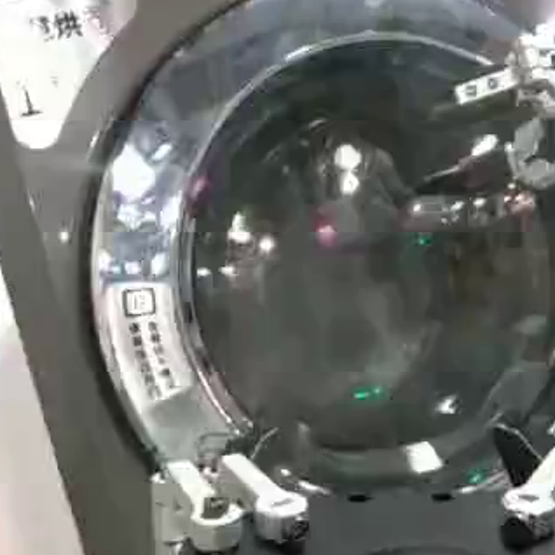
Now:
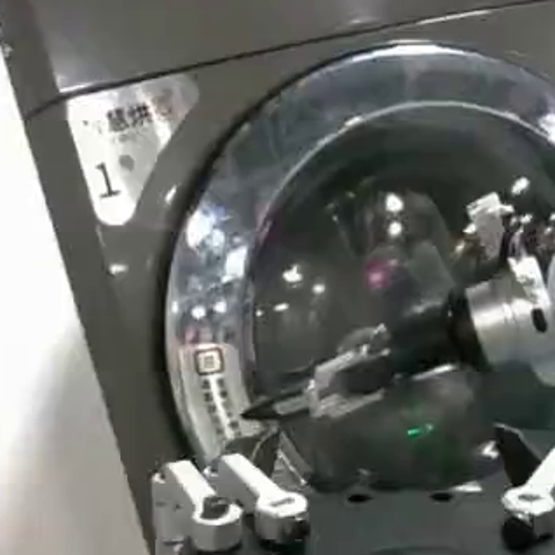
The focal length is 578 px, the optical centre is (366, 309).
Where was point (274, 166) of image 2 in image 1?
[217, 94]
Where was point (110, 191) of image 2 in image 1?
[32, 109]
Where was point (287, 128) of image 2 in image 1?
[233, 52]
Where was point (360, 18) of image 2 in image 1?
out of view
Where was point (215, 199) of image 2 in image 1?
[149, 126]
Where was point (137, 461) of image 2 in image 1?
[56, 410]
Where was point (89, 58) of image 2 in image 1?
out of view
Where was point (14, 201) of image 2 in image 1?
out of view
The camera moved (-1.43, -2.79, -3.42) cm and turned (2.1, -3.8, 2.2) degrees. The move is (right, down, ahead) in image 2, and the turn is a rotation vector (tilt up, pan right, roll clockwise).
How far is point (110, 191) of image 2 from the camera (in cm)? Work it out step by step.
Match in image 1: (32, 109)
Lens distortion: small
Corrected for the turn = (32, 109) rotated by (-2.1, 3.8, -2.2) degrees = (78, 151)
Disparity in y = 151 - 191 = -40 px
Pixels from centre = 151 - 309 = -158 px
Depth = (focal length * move down - pixels from centre * move ahead) / disparity = (578 * (-2.79) - (-158) * (-3.42)) / (-40) = (-1612.62 - 540.36) / (-40) = -2152.98 / (-40) = 53.8 cm
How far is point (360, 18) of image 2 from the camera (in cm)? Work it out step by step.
Match in image 1: out of view, so can't triangulate
Depth by eye ≈ 58.7 cm
